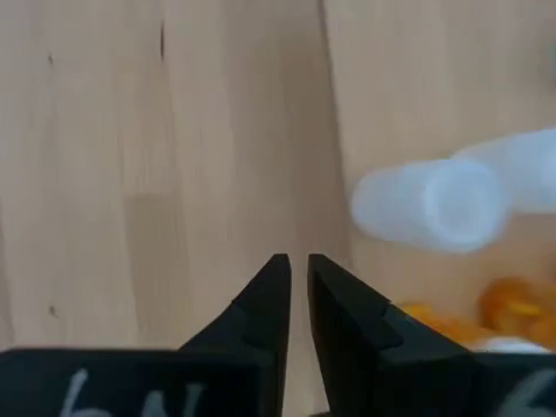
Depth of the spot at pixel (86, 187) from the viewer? 11.6 inches
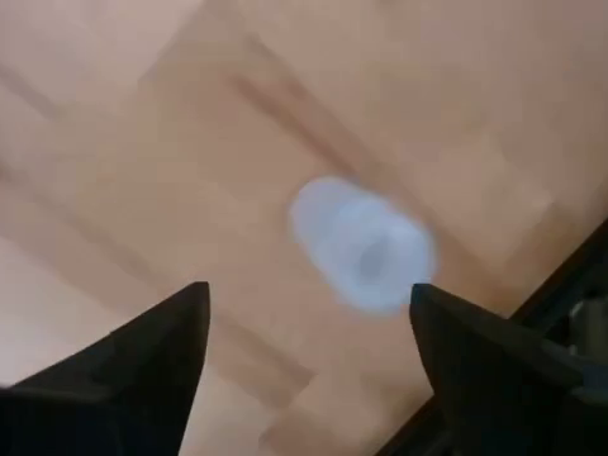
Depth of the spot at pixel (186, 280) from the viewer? 6.8 inches
